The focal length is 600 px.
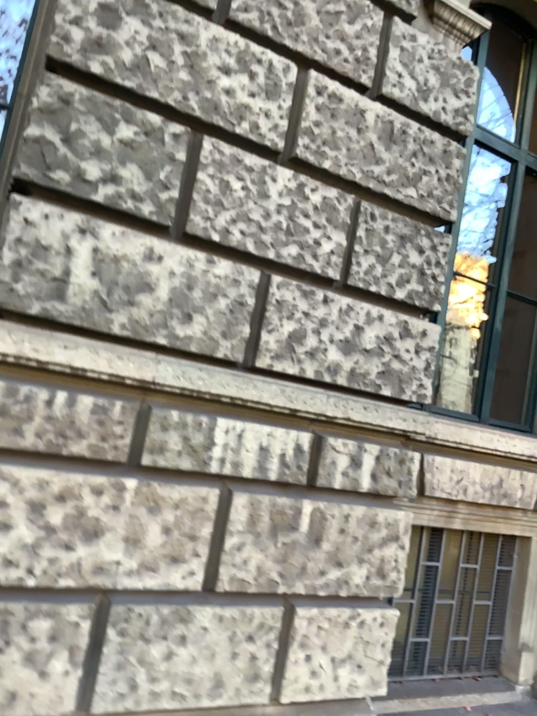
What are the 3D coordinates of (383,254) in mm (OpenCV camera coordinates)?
(604, -500, 3127)

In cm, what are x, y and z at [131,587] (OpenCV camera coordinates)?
(-57, 98, 249)

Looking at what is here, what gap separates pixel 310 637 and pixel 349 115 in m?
2.60

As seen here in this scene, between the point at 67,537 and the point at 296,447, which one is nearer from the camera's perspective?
the point at 67,537

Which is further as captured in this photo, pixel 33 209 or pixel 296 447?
pixel 296 447

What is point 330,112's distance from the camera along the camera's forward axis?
2.99 m

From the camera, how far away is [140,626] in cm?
250

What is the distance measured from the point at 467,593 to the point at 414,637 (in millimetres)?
518

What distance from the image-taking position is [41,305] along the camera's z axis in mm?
2314

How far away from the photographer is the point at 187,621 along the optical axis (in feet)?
8.53

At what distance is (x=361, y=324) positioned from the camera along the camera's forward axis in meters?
3.05

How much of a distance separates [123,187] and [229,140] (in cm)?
57

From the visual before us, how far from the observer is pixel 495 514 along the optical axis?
12.8ft

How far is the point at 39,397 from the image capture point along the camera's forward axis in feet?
7.60

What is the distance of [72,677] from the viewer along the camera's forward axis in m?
2.38

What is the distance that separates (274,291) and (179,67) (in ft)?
3.50

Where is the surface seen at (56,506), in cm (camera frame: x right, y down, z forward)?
(-83, 61, 235)

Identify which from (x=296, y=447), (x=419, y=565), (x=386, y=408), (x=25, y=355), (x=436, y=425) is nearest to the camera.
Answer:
(x=25, y=355)

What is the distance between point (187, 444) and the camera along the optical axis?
2.62m

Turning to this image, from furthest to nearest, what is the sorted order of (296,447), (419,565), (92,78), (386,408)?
1. (419,565)
2. (386,408)
3. (296,447)
4. (92,78)

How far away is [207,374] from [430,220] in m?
1.56

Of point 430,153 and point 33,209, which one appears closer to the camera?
point 33,209

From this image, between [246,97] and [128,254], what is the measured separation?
95 centimetres
